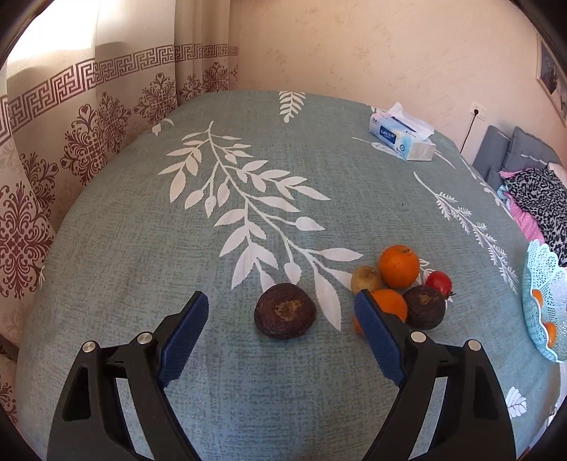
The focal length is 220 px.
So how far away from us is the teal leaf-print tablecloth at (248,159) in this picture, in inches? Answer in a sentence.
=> Relative to the camera, the teal leaf-print tablecloth at (248,159) sits at a depth of 11.0 in.
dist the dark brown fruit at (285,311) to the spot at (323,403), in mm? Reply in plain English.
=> Straight-line distance, the dark brown fruit at (285,311) to the spot at (323,403): 69 mm.
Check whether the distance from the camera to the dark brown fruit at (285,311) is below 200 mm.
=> yes
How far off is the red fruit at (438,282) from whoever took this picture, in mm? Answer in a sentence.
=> From the lens, the red fruit at (438,282) is about 156 mm away.
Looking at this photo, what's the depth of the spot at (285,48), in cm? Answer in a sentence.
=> The estimated depth of the spot at (285,48) from the camera is 78.4 cm.
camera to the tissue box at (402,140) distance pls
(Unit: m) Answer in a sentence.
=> The tissue box at (402,140) has a depth from the camera of 0.328 m.
